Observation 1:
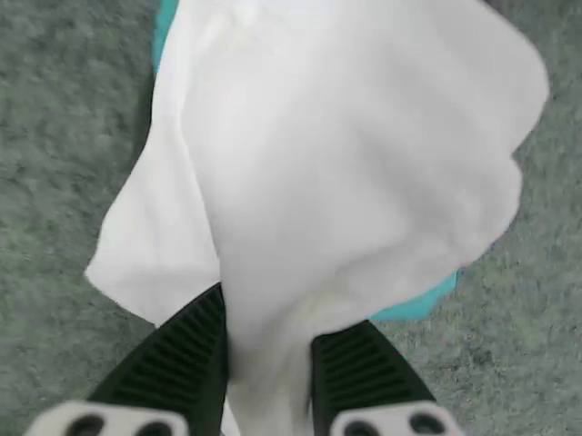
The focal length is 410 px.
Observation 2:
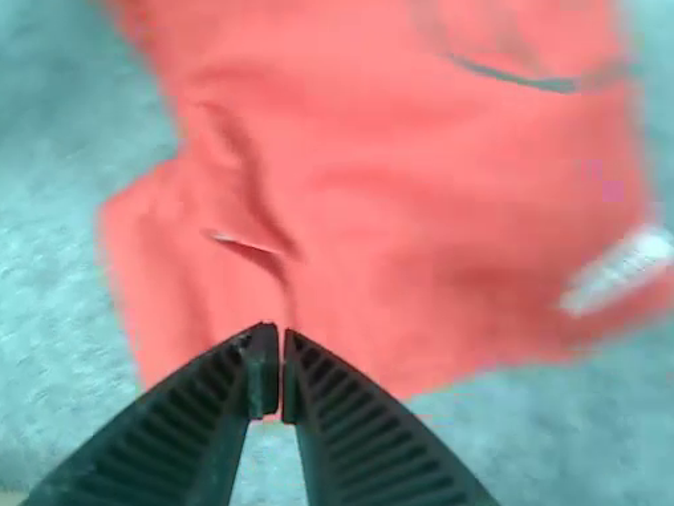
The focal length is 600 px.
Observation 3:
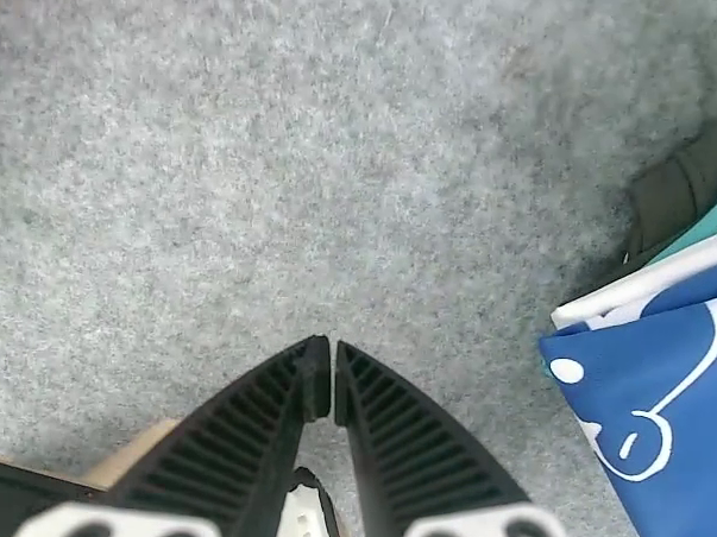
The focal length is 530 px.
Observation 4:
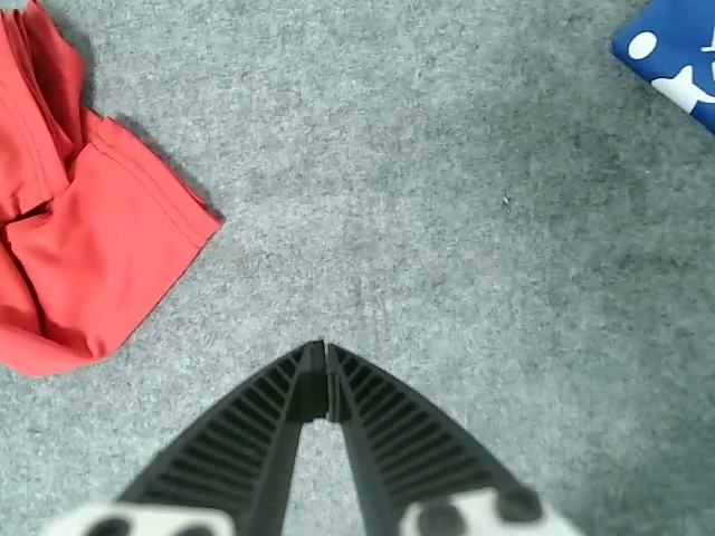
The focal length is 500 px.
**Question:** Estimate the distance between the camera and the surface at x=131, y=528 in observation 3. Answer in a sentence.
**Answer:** From the look of it, the surface at x=131, y=528 in observation 3 is 7.1 centimeters from the camera.

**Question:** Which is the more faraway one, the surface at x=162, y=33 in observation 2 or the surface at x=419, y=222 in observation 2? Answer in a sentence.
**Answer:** Comparing how far the surface at x=162, y=33 in observation 2 and the surface at x=419, y=222 in observation 2 are from the camera, the farther is the surface at x=419, y=222 in observation 2.

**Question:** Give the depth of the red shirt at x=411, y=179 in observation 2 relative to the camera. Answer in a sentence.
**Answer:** The estimated depth of the red shirt at x=411, y=179 in observation 2 from the camera is 22.8 centimeters.

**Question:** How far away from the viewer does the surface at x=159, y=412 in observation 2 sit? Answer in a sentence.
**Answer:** The distance between the lens and the surface at x=159, y=412 in observation 2 is 10.1 centimeters.

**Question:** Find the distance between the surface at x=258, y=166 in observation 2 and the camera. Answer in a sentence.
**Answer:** From the lens, the surface at x=258, y=166 in observation 2 is about 22.2 centimeters away.

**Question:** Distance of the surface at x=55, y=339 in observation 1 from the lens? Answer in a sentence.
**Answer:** From where the picture was taken, the surface at x=55, y=339 in observation 1 is about 24.4 centimeters away.

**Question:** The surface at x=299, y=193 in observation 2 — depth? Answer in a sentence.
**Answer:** The range from the camera to the surface at x=299, y=193 in observation 2 is 22.7 centimeters.

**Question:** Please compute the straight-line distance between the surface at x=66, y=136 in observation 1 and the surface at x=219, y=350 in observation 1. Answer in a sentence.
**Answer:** The real-world distance between the surface at x=66, y=136 in observation 1 and the surface at x=219, y=350 in observation 1 is approximately 17.6 centimeters.

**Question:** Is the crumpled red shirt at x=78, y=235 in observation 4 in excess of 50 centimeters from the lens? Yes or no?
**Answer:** No.

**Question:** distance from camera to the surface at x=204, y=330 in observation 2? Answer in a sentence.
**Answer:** The range from the camera to the surface at x=204, y=330 in observation 2 is 24.4 centimeters.

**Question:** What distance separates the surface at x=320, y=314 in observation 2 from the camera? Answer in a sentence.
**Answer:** From the look of it, the surface at x=320, y=314 in observation 2 is 24.6 centimeters from the camera.

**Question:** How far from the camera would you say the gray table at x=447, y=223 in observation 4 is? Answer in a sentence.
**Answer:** The picture puts the gray table at x=447, y=223 in observation 4 at a depth of 26.7 centimeters.

